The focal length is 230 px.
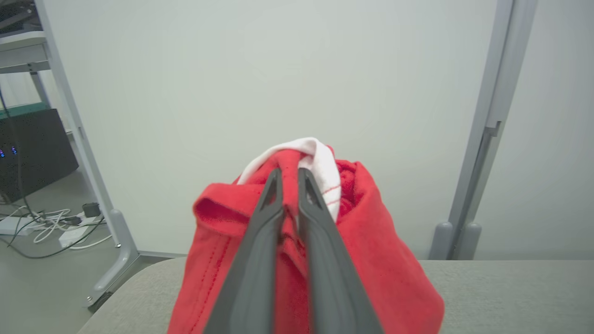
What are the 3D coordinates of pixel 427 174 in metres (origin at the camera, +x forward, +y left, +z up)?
(0.539, -0.311, -0.037)

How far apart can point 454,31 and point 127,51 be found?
708 millimetres

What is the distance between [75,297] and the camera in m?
0.696

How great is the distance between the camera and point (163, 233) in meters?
0.720

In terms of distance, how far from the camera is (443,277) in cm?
30.0

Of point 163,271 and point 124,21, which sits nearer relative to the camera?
point 163,271

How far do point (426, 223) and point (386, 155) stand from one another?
0.742ft

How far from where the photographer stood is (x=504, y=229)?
568mm

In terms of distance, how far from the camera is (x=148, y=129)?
0.578m

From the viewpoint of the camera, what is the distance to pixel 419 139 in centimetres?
51.2

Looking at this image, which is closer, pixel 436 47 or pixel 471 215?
pixel 436 47

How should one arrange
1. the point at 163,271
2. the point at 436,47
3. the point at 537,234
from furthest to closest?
the point at 537,234, the point at 436,47, the point at 163,271

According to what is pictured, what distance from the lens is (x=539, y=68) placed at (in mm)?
432

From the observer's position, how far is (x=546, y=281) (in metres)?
0.276

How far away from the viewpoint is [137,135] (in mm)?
591

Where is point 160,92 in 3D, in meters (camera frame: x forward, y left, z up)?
(0.539, 0.329, 0.161)

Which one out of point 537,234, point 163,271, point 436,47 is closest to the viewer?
point 163,271

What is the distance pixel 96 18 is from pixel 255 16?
379 millimetres

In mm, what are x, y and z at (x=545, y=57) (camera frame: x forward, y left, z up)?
(423, -495, 204)

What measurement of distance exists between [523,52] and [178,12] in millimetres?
711

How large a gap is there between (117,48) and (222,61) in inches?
10.32

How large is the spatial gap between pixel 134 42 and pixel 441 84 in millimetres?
686
